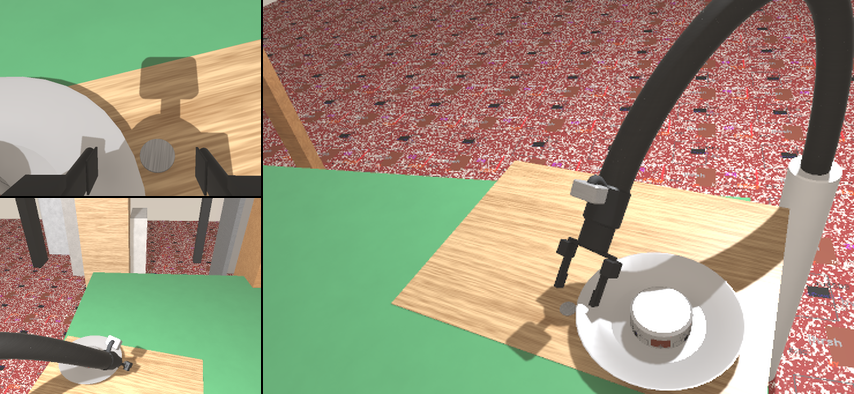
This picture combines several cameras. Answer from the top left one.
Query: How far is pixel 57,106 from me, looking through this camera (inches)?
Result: 7.2 in
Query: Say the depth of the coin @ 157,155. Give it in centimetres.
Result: 16.8 cm
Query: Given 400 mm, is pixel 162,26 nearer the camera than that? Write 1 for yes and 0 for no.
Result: 1
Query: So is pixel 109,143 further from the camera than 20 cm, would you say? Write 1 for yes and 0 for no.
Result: 0
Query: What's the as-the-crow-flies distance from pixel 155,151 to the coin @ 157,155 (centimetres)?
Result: 0.3 cm
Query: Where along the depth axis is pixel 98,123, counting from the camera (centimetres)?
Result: 16.6 cm
